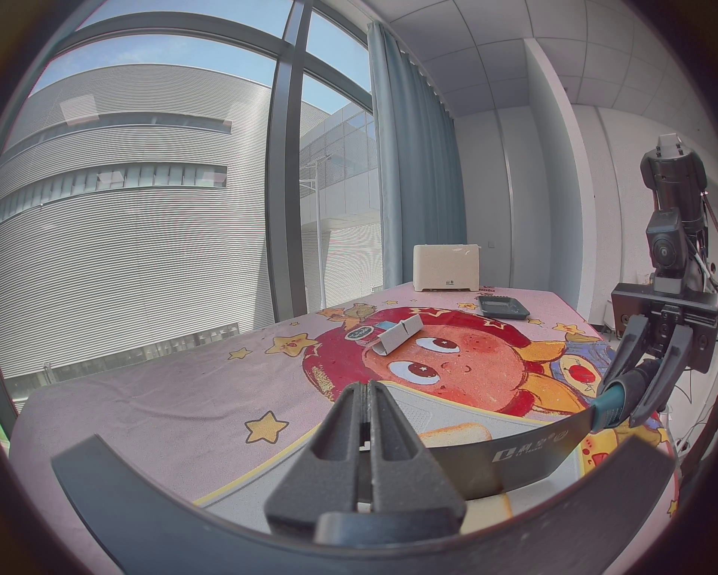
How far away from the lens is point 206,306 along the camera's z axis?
610 mm

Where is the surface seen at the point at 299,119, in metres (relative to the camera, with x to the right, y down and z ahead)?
(-0.239, -0.682, 0.627)

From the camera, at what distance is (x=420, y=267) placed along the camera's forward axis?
0.641m

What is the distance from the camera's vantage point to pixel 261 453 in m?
0.107

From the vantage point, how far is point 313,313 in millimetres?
451

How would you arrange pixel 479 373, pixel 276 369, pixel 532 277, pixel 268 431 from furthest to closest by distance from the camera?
pixel 532 277, pixel 276 369, pixel 479 373, pixel 268 431

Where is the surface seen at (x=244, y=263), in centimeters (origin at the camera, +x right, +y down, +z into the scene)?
(-45.5, -9.3, 70.9)

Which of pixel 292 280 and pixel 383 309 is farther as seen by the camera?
pixel 292 280

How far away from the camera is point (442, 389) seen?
0.175 meters

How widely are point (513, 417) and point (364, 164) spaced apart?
1376mm

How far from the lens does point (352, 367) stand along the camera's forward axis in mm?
231

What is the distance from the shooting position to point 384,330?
0.343m

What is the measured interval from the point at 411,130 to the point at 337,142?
1.618ft

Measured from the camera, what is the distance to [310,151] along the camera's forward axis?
2.780ft

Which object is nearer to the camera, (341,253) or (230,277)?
(230,277)

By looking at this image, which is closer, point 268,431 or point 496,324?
point 268,431

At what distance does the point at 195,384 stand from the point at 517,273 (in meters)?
3.030

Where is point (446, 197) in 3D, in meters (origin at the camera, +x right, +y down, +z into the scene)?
(0.899, -0.910, 1.781)

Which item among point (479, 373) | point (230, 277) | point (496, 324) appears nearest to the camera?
point (479, 373)

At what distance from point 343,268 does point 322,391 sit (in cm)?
90.3

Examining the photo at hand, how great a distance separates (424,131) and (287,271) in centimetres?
166.4

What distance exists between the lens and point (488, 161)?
2080 mm

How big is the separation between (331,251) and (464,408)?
933 millimetres
